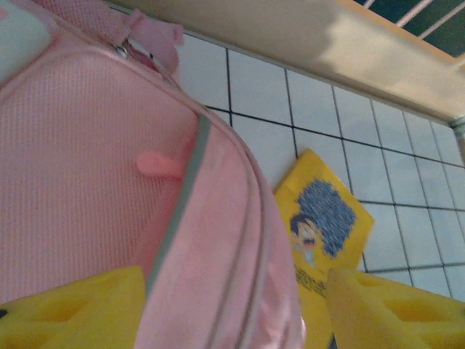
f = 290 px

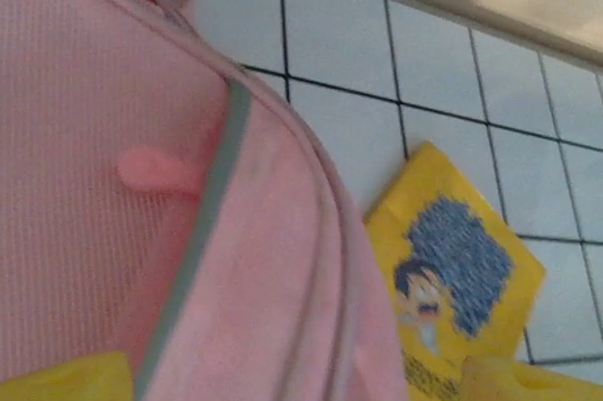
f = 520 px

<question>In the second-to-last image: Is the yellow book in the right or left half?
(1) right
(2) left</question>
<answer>1</answer>
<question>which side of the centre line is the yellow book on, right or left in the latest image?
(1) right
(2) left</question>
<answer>1</answer>
